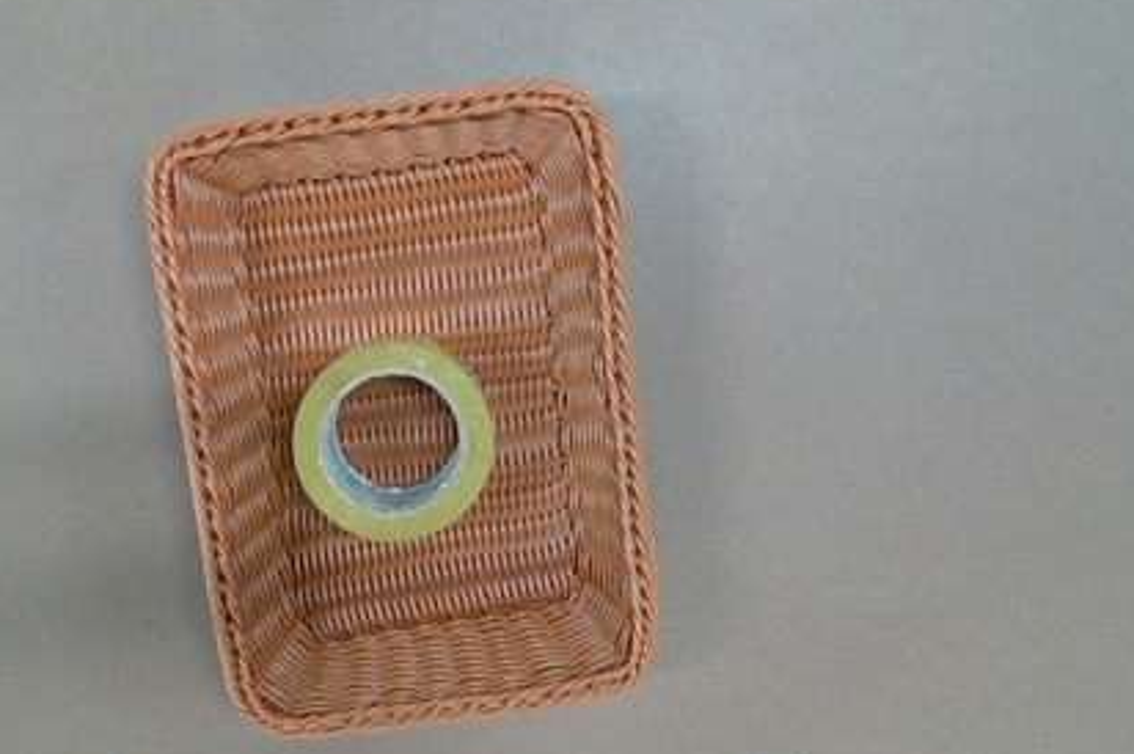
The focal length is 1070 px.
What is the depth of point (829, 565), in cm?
65.2
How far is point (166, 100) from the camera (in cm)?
59.5
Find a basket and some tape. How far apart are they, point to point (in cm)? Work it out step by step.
Basket: pixel (452, 218), depth ≈ 60.8 cm
Tape: pixel (372, 510), depth ≈ 61.7 cm
Gap in the image plane ≈ 17.3 cm
Depth gap = 61.7 - 60.8 = 0.9 cm
Straight-line distance = sqrt(gap in the image plane^2 + depth gap^2) = sqrt(17.3^2 + 0.9^2) = 17.3 cm
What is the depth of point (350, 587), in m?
0.647
